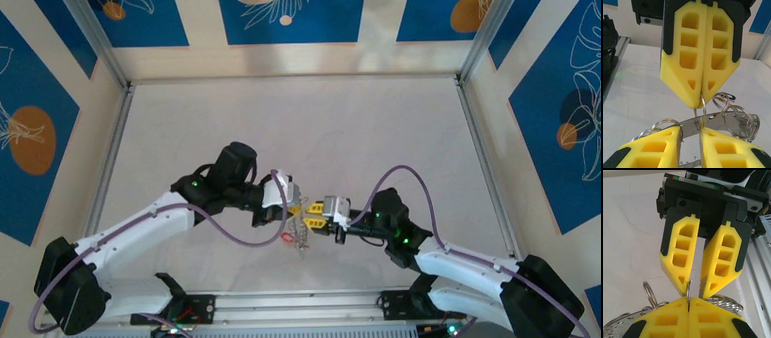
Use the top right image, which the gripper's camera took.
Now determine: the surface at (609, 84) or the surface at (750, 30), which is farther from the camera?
The surface at (750, 30) is the more distant one.

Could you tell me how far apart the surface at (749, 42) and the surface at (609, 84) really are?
About 0.737 m, straight-line.

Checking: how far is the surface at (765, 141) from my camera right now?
Approximately 0.318 m.

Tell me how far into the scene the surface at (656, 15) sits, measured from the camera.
0.118 m, roughly.

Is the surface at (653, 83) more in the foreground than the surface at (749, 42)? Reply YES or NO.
YES

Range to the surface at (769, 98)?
The camera is 0.474 m from the surface at (769, 98).

